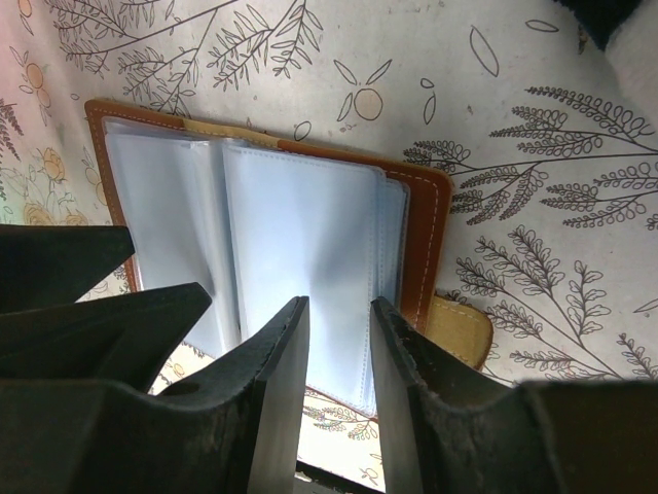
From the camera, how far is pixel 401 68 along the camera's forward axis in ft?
0.40

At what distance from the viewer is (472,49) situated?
11.0 centimetres

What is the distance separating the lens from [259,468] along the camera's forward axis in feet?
0.22

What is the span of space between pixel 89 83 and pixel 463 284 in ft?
0.57

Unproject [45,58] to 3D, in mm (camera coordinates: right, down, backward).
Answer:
(-126, -84, -201)

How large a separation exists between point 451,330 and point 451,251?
0.091 ft

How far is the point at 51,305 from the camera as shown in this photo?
0.19 meters

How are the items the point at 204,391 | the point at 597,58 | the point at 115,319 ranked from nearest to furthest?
1. the point at 204,391
2. the point at 597,58
3. the point at 115,319

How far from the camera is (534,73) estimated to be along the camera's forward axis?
10.5 centimetres

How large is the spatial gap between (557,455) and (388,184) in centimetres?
10.5

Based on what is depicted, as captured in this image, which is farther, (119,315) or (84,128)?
(84,128)

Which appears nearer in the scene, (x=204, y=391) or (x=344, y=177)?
(x=204, y=391)

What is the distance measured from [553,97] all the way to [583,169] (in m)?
0.02

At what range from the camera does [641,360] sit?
0.386 ft

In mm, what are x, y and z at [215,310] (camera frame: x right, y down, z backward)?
(-49, 27, -192)

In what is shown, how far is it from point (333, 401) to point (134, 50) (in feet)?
0.53

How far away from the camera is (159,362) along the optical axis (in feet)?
0.54

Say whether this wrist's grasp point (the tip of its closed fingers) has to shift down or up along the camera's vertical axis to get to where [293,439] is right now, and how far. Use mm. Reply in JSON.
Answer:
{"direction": "down", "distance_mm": 26}

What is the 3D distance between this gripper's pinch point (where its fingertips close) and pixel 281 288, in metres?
0.03

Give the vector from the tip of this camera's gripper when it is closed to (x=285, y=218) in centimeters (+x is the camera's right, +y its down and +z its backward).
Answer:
(-1.8, -3.0, -0.4)

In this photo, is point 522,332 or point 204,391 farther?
point 522,332

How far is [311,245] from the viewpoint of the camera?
5.99 inches

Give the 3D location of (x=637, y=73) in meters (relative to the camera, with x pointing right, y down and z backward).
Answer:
(0.053, -0.030, -0.074)

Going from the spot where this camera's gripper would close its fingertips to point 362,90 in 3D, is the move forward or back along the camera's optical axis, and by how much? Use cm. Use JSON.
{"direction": "back", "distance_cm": 2.0}

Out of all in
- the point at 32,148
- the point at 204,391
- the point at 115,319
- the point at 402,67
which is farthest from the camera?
the point at 32,148

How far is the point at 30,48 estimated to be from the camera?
0.20 metres

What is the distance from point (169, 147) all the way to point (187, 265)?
50mm
